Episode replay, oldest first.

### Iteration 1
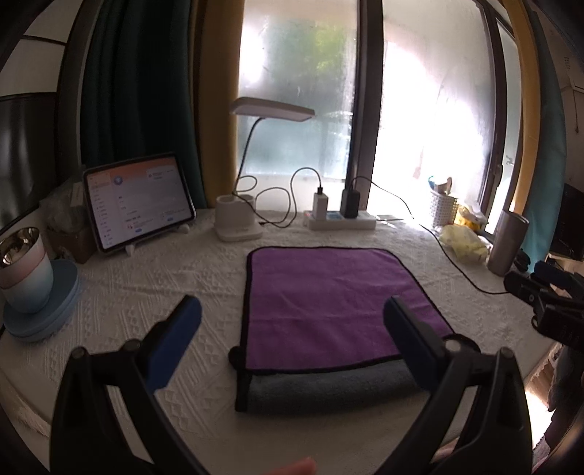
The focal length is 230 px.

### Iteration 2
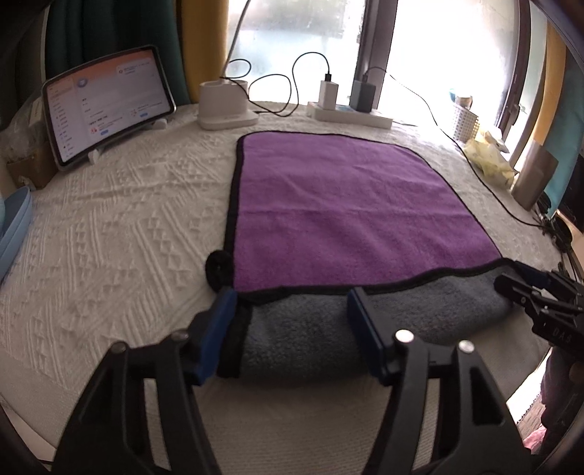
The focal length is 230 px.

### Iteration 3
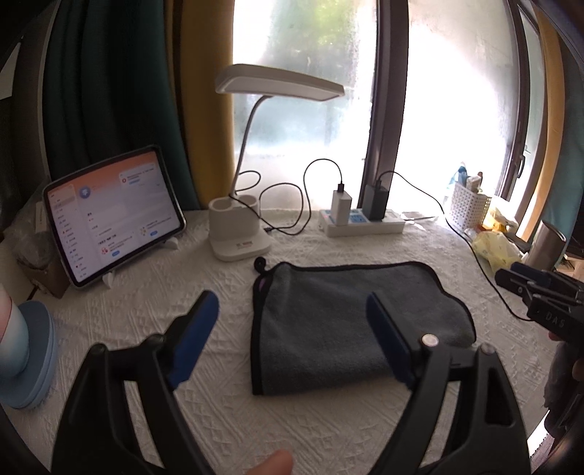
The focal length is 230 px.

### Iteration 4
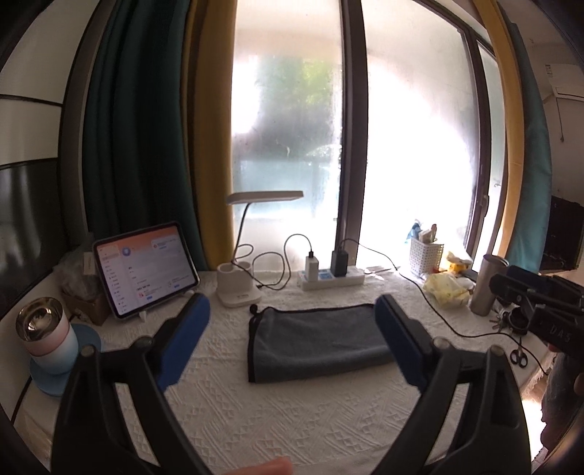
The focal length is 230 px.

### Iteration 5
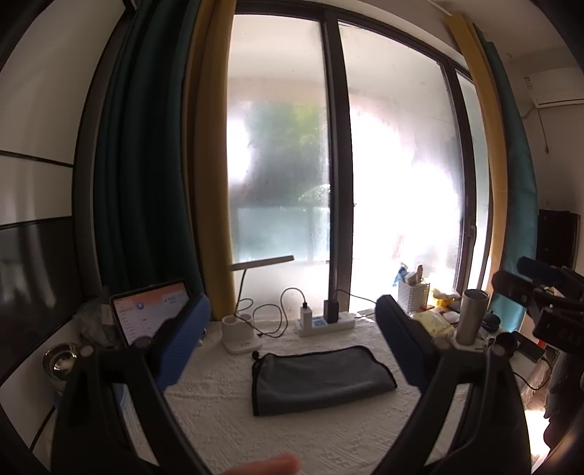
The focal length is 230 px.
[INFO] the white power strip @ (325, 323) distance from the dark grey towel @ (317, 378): 238 mm
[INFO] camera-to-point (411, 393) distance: 336 mm
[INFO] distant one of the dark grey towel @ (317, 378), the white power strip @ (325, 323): The white power strip
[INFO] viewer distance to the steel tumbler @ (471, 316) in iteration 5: 425 mm
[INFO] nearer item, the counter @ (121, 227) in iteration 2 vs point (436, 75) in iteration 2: The counter @ (121, 227) in iteration 2
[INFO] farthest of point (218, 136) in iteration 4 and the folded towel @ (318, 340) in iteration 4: Point (218, 136) in iteration 4
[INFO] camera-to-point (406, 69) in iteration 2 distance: 476 mm
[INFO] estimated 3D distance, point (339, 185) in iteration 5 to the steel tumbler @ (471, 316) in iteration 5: 616 mm
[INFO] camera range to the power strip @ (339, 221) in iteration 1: 545 mm
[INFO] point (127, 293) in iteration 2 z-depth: 119 mm
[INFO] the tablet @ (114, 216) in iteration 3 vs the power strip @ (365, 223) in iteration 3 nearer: The tablet
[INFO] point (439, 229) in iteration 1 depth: 550 mm
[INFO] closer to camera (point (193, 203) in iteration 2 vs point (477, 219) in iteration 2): Point (193, 203) in iteration 2
